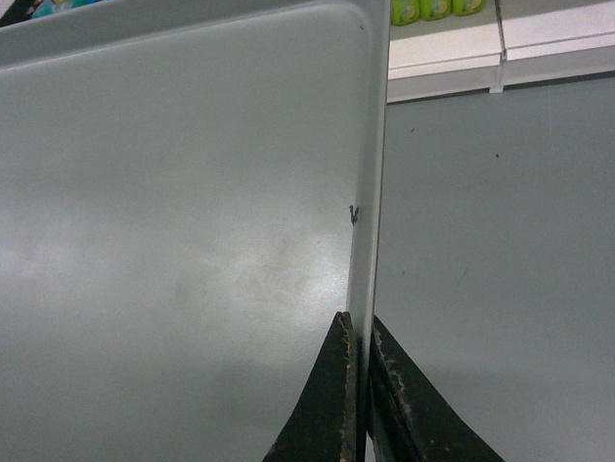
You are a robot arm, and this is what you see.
Point (47, 121) is more remote from the camera than point (113, 291) by 0.054 m.
Measured from the camera, point (236, 97) is 0.154 m away.
Between point (55, 201) and point (214, 269), the object deeper in the scene is point (55, 201).
